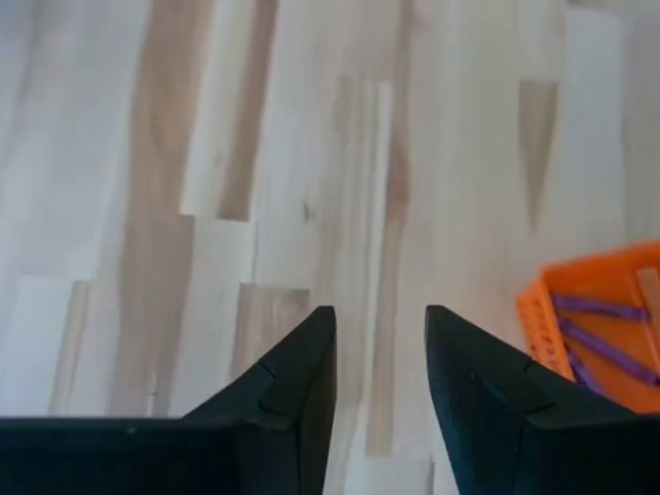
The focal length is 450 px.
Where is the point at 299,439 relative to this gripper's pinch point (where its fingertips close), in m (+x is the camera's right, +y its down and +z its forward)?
(-0.018, 0.005, -0.051)

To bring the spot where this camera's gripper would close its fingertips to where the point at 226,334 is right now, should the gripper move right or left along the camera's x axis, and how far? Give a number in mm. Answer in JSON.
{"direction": "left", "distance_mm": 78}

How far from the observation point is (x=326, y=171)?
0.301 metres

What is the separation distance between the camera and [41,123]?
29.2 centimetres

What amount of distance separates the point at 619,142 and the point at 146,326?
35.5 centimetres

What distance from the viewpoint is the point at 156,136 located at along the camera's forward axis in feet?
0.972

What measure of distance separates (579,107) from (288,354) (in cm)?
33.8

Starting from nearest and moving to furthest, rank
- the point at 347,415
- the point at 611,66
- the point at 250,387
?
the point at 250,387
the point at 347,415
the point at 611,66

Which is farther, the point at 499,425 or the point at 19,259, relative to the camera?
the point at 19,259

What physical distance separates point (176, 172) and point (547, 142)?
0.261 metres

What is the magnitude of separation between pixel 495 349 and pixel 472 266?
22.8 cm

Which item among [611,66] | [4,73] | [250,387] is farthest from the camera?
[611,66]

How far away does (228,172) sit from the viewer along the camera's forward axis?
29.6cm

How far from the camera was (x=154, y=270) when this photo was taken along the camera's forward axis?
0.281 m

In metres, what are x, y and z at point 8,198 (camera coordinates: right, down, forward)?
(-0.200, -0.030, 0.282)

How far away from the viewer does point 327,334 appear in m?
0.087

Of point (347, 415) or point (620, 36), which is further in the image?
point (620, 36)

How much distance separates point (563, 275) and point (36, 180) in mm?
334

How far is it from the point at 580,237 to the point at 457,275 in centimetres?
9.6

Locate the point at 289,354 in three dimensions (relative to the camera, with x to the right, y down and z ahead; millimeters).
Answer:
(-7, 19, 78)

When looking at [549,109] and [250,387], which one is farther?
[549,109]

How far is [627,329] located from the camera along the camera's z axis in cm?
29.6

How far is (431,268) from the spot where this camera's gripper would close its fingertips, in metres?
0.193

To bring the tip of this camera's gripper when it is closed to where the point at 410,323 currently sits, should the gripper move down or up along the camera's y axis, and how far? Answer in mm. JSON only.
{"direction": "down", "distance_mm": 29}

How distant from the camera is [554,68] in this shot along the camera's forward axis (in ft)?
1.085

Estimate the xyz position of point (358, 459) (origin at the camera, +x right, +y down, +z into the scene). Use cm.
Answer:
(1.7, 12.9, 26.9)

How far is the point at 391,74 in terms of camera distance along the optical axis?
12.54 inches
